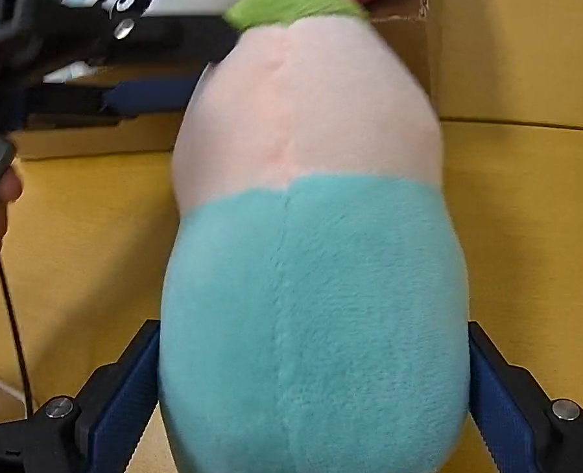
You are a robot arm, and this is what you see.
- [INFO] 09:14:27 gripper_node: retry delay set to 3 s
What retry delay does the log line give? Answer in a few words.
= 3 s
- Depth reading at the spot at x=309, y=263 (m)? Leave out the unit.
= 0.090
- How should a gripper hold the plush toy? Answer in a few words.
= Gently, around its wide middle
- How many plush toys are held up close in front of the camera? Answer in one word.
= One
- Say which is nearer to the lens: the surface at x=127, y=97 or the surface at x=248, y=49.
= surface at x=248, y=49
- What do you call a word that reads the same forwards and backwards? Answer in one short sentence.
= It is called a palindrome.
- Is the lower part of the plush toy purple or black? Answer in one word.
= Turquoise
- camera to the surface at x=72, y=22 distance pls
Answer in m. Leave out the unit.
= 0.089
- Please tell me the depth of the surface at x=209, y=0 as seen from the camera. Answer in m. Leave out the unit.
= 0.214
